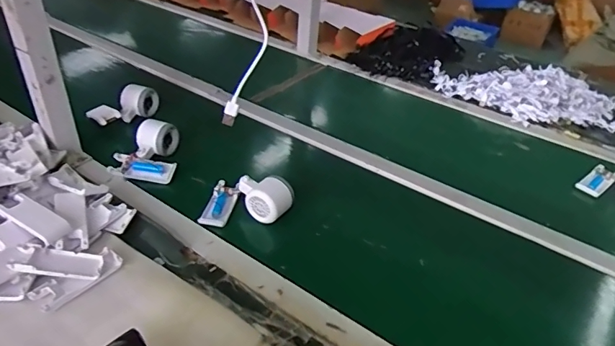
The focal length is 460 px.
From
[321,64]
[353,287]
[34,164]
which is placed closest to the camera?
[34,164]

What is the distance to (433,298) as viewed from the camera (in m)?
0.774

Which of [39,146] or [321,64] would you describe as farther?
[321,64]

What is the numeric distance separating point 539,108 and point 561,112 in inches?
2.05

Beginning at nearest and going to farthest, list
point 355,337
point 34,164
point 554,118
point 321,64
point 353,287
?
1. point 355,337
2. point 34,164
3. point 353,287
4. point 554,118
5. point 321,64

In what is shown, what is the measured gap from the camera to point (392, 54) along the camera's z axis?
1.217 m

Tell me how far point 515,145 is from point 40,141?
2.878 ft

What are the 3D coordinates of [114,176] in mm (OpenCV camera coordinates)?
(-312, 5, 745)

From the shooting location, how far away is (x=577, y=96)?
1051 mm

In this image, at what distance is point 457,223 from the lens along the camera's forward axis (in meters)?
0.754

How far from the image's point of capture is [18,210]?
60.6 centimetres

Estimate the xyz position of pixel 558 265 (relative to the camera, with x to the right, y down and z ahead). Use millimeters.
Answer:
(403, 149, 740)

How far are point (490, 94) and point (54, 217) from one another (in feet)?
2.952

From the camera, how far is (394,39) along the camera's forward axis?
1.295m

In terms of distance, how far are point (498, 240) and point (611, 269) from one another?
16.2 cm

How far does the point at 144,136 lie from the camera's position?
2.576 feet

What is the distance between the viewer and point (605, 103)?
1.063 metres

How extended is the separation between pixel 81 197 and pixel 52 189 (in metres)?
0.059

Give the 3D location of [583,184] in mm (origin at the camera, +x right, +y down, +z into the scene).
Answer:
(493, 20, 822)

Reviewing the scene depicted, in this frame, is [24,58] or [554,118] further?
[554,118]

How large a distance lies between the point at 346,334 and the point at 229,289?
0.159 meters

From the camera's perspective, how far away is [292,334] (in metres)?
0.537
